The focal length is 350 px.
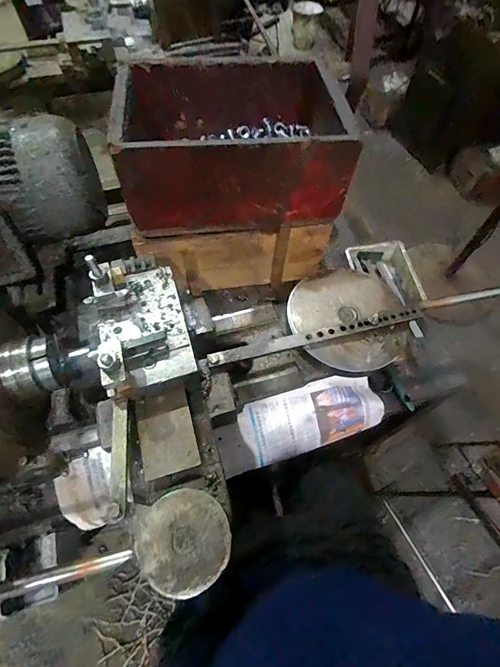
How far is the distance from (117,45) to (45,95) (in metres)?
0.265

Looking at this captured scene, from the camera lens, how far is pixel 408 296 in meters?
0.731

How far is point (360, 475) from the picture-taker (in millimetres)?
1299

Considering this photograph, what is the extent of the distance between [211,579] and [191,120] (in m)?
0.712

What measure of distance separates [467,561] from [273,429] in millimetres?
1042

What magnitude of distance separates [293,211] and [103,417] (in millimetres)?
435

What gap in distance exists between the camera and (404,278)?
74.7 cm

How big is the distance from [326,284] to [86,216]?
1.371 ft

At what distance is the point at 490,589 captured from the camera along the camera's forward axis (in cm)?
109.0

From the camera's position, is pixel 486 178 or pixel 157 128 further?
pixel 486 178

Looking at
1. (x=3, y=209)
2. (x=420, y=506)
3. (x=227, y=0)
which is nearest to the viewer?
(x=3, y=209)

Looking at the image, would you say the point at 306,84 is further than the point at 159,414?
Yes

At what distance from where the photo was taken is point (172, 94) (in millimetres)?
612

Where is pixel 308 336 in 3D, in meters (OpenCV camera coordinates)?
(0.087, 0.005, 0.519)

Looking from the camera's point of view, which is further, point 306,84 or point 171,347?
point 306,84

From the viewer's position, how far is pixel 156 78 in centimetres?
58.9

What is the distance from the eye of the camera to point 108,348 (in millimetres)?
419

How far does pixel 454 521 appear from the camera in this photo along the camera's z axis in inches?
46.13

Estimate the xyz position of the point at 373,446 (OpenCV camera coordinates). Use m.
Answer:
(0.454, 0.414, 1.284)

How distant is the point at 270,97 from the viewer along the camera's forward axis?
0.630 meters

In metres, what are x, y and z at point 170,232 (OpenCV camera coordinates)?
(-0.134, -0.169, 0.586)

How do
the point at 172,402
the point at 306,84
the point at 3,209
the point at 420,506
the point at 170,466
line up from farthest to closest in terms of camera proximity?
the point at 420,506
the point at 306,84
the point at 3,209
the point at 172,402
the point at 170,466

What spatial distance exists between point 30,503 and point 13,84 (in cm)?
114.7
